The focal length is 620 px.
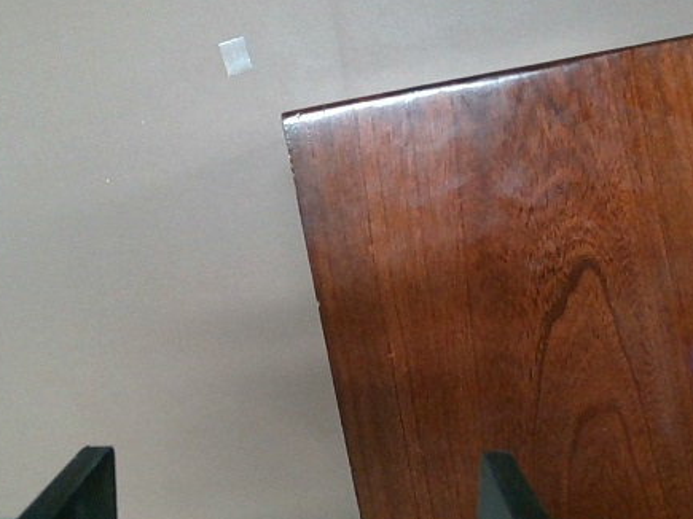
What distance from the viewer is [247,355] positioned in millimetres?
596

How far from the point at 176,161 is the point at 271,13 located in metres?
0.160

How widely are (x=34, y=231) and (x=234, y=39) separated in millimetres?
266

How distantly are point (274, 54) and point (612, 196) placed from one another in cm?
32.7

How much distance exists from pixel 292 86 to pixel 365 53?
72 mm

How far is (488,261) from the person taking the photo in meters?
0.360

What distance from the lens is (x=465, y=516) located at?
0.388 m

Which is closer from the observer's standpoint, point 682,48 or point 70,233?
point 682,48

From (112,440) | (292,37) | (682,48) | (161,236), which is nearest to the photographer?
(682,48)

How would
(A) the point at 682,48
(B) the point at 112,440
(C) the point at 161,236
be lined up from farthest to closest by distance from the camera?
1. (B) the point at 112,440
2. (C) the point at 161,236
3. (A) the point at 682,48

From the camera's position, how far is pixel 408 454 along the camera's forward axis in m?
0.382

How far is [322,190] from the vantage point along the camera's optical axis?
35.7 cm

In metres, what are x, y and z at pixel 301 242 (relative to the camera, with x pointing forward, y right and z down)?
(0.575, -0.042, -0.016)

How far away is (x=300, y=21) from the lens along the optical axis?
0.540m

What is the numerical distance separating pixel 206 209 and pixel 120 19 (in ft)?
0.618

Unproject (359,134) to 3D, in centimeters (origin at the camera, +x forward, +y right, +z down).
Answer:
(35.2, 0.7, -7.2)

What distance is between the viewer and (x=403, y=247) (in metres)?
0.361

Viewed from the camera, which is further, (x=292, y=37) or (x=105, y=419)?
(x=105, y=419)

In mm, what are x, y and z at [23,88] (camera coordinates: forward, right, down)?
(561, -301, -160)

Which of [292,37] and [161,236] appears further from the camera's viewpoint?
[161,236]

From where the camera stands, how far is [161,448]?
617 mm

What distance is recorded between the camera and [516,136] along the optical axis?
13.70 inches

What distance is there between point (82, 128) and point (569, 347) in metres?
0.460
